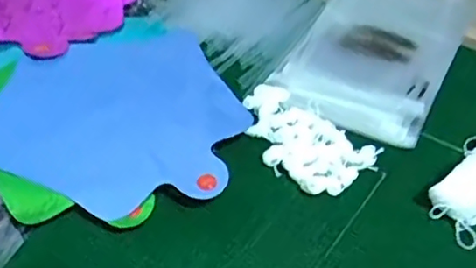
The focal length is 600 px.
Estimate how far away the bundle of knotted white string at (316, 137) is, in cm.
52.0
